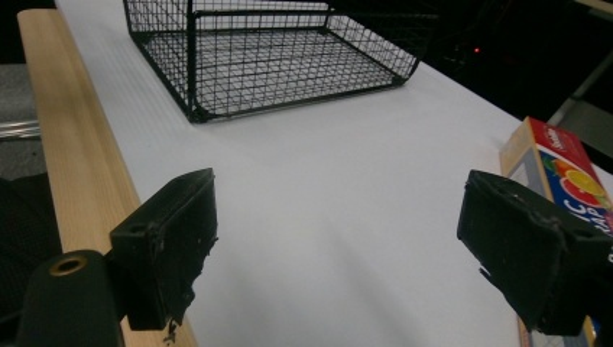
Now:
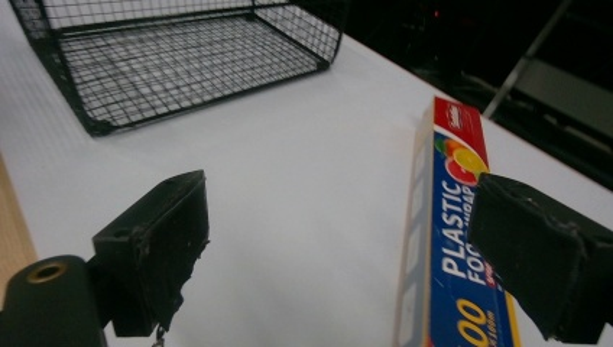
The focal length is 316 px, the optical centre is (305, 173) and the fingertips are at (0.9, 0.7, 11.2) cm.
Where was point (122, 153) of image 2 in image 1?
[219, 141]
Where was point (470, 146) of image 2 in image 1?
[581, 168]
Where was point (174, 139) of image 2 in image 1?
[266, 133]
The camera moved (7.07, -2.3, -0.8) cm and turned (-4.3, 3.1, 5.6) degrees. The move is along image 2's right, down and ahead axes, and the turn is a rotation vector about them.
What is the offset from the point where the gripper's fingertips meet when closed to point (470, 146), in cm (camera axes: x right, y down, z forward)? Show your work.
Same point in image 1: (581, 168)
Lens distortion: small
With the camera's turn undone = (581, 168) rotated by (4.3, -3.1, -5.6) degrees = (551, 120)
Parallax in x = 551 − 470 = 81 px
Pixels from centre = 551 − 305 = 246 px
Depth = (focal length × move right − pixels from centre × move ahead) ÷ parallax = (316 × 7.07 − 246 × (-0.8)) ÷ 81 = (2234.12 − (-196.8)) ÷ 81 = 2430.92 ÷ 81 = 30.0 cm
Right of the camera = (x − centre x) × depth ÷ focal length = (470 − 305) × 30.0 ÷ 316 = 15.7 cm
Down from the camera = (y − centre y) × depth ÷ focal length = (146 − 173) × 30.0 ÷ 316 = -2.6 cm
Offset = (right, down, depth) − fingertips = (15.7, -2.6, 30.0) − (0.9, 0.7, 11.2) = (14.8, -3.3, 18.8) cm
Between the fingers? no
